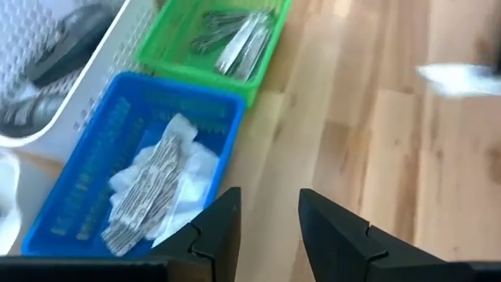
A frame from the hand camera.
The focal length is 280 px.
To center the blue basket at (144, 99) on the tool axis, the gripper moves 0.101 m left and 0.020 m up.
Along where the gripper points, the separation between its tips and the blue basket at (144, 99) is 0.151 m.
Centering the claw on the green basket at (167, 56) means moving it 0.087 m left and 0.056 m up.
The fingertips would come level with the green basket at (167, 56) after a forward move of 0.190 m.
